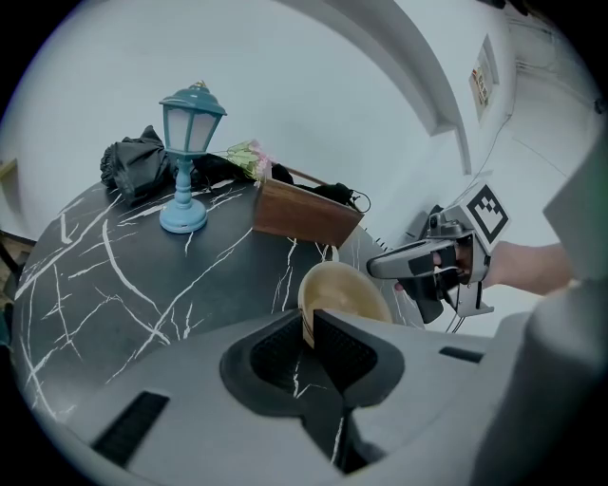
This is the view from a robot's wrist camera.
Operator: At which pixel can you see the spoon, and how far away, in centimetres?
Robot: no spoon in this image
Operator: is the point at (193, 143) closer than 22 cm to the camera
Robot: yes
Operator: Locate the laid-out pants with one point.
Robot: laid-out pants not visible
Operator: the wooden box further than 30 cm from cam
Robot: no
Operator: At which pixel can you see a blue lantern, and how far away, in centimetres?
Robot: (187, 158), 13 cm
Operator: Can you tell how far the point at (378, 285) is from the camera? (in centimetres) A rough figure will do. Number only.
Robot: 29
